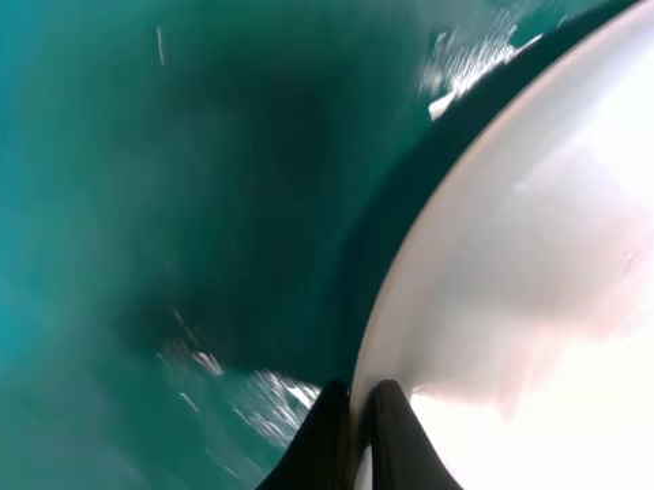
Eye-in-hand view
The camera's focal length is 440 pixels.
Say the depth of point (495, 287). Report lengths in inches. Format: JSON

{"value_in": 3.6}

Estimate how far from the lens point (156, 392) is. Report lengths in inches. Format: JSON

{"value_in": 4.1}

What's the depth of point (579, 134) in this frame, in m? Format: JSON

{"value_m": 0.082}

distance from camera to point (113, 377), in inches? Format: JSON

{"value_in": 4.1}

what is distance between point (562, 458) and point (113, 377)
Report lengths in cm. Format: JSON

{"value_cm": 10.6}

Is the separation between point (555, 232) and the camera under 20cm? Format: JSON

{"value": true}

